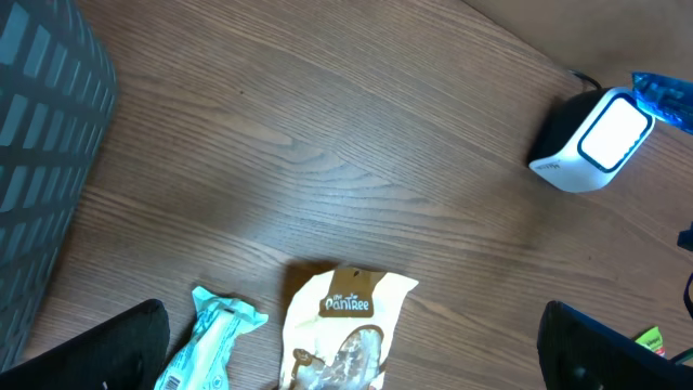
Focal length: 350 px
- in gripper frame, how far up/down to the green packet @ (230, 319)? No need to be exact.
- down 19 cm
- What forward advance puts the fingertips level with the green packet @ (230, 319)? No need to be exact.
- 18 cm
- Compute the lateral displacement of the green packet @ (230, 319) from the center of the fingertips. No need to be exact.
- left 12 cm
